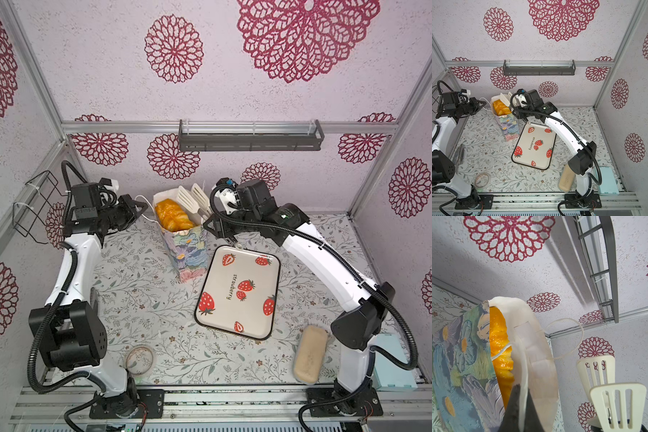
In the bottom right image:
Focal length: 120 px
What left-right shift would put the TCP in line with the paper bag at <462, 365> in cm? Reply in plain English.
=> It's 8.6 centimetres to the left.
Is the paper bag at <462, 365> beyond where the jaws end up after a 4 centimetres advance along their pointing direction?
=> yes
